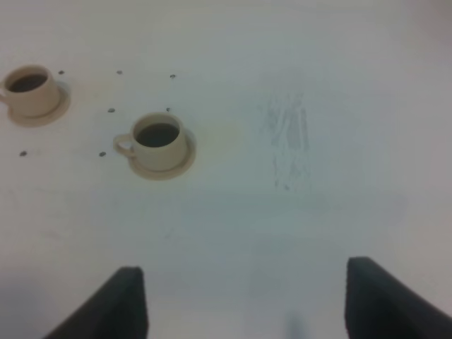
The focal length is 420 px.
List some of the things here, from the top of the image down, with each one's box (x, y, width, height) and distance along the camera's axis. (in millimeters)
1. beige coffee cup: [0, 65, 61, 53]; 483 mm
2. beige saucer: [8, 86, 62, 41]; 524 mm
3. beige coffee cup: [114, 113, 80, 64]; 460 mm
4. beige saucer: [129, 136, 67, 44]; 454 mm

